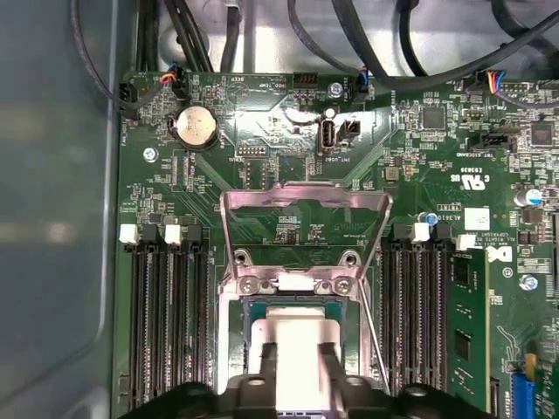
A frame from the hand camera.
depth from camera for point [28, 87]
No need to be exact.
11 cm
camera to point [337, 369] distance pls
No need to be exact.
12 cm
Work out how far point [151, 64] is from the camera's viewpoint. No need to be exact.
19 cm
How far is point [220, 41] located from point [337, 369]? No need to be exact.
18 cm
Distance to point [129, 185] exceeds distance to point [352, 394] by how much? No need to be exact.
7 cm
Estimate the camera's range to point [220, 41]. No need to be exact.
20 cm
